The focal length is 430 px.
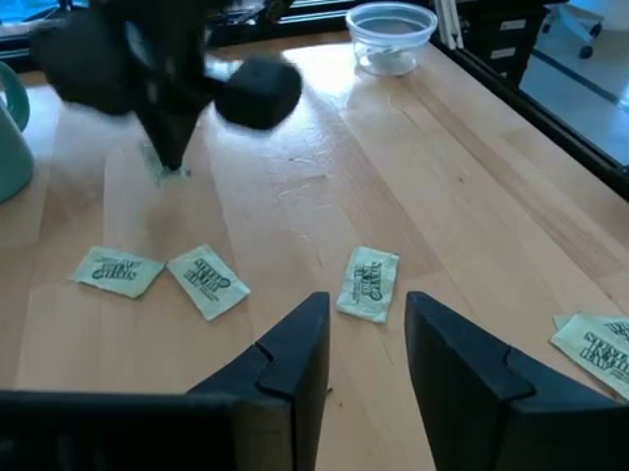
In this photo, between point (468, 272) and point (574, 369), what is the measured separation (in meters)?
0.087

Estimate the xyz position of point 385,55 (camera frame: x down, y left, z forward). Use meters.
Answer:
(-0.211, -0.084, 0.498)

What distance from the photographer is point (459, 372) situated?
2.74 inches

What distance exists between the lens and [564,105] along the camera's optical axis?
2.019 m

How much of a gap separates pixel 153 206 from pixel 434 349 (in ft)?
1.036

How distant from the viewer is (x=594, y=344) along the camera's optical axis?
260mm

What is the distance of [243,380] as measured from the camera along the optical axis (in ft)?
0.207

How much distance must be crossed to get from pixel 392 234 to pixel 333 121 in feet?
0.556

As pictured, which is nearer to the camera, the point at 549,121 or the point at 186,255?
the point at 186,255

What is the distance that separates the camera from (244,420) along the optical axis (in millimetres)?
39

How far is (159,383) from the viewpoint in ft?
0.801

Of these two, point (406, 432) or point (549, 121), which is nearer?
point (406, 432)

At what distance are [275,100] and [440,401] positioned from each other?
22.5 centimetres

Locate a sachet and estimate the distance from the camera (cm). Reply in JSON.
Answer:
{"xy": [367, 284], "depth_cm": 29.3}

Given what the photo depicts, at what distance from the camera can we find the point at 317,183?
0.370 meters

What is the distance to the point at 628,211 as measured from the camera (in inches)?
13.58

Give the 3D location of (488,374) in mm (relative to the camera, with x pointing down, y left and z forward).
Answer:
(21, -26, 63)

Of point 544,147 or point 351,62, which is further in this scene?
point 351,62
